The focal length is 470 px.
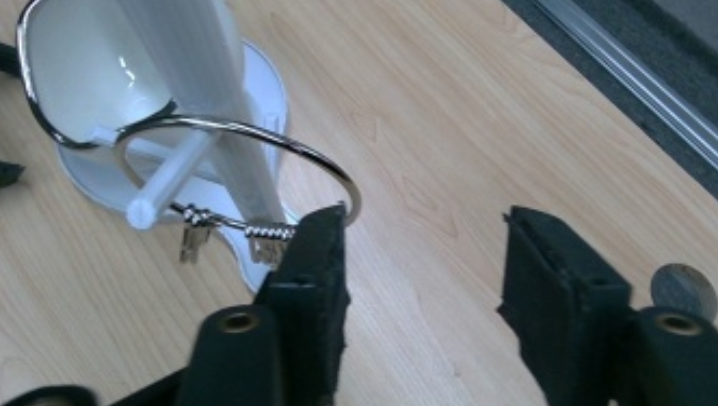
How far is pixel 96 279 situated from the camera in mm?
322

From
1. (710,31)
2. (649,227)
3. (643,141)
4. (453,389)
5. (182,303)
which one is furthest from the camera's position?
(710,31)

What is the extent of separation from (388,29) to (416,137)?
4.40 inches

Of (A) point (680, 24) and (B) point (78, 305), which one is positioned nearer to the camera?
(B) point (78, 305)

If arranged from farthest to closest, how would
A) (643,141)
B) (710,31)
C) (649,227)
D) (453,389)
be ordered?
(710,31) → (643,141) → (649,227) → (453,389)

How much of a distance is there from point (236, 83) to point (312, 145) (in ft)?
0.736

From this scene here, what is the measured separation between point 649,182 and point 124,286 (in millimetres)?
395

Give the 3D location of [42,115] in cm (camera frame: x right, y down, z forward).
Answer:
(-19.0, -5.2, 29.3)

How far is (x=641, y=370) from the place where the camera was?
62mm

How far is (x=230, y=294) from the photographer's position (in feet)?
1.045

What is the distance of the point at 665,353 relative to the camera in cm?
5.8

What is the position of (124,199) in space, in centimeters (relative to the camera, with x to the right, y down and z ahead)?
(-16.0, -0.2, 33.0)

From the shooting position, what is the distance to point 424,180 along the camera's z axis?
0.356 m

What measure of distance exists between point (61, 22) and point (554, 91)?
14.40 inches

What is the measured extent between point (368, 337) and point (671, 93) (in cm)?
119.5

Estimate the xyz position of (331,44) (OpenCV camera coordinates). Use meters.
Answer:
(-0.022, -0.136, 0.407)

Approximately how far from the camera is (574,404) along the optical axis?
73mm

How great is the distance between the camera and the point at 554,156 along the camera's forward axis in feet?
1.203

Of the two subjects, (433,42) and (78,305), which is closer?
(78,305)

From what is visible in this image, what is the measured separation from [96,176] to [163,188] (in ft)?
0.855

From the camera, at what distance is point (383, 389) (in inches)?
11.61

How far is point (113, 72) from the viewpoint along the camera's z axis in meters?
0.345

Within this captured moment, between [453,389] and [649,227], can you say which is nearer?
[453,389]
